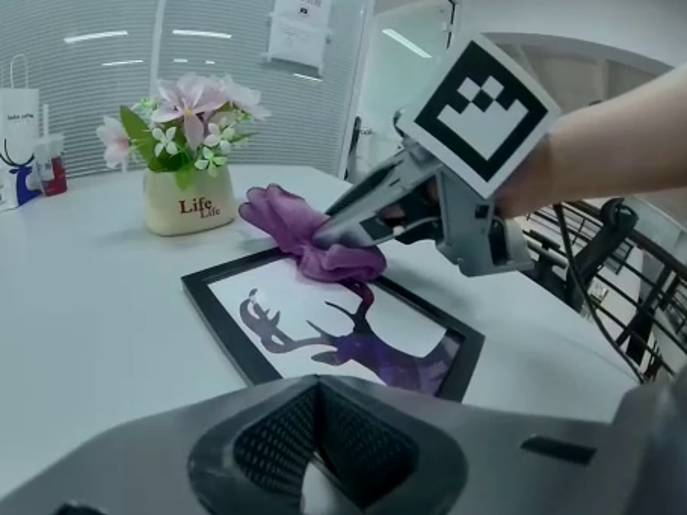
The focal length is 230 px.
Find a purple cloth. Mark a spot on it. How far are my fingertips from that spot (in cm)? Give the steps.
Where the fingertips would meet: at (331, 365), depth ≈ 11.0 cm
Purple cloth: at (272, 209), depth ≈ 20.7 cm
Forward = object depth - fingertip depth = 20.7 - 11.0 = 9.7 cm
Right of the fingertips ≈ -4.8 cm
Down from the fingertips ≈ -10.1 cm
Straight-line distance = √(forward² + right² + down²) = √(9.7² + (-4.8)² + (-10.1)²) = 14.8 cm
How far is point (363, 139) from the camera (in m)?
2.118
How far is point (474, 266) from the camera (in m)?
0.160
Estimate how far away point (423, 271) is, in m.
0.258
